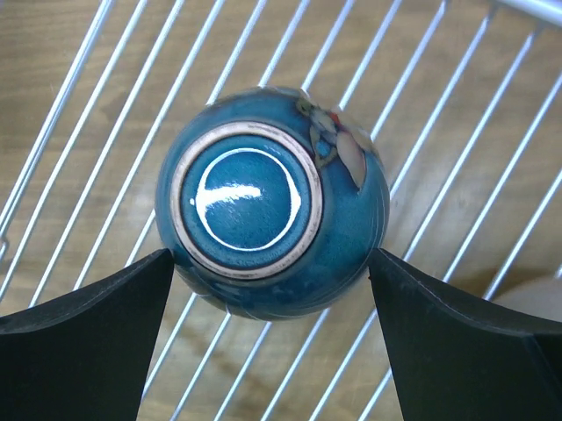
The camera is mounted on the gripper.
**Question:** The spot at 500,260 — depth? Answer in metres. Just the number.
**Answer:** 0.218

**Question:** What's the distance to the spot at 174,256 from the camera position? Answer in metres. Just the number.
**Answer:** 0.140

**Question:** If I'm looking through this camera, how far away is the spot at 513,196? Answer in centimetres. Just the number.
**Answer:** 21.7

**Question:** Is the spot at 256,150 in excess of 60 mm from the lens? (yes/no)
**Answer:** Yes.

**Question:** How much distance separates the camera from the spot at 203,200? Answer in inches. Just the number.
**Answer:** 5.0

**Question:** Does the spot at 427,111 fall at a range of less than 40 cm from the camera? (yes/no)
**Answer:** Yes.

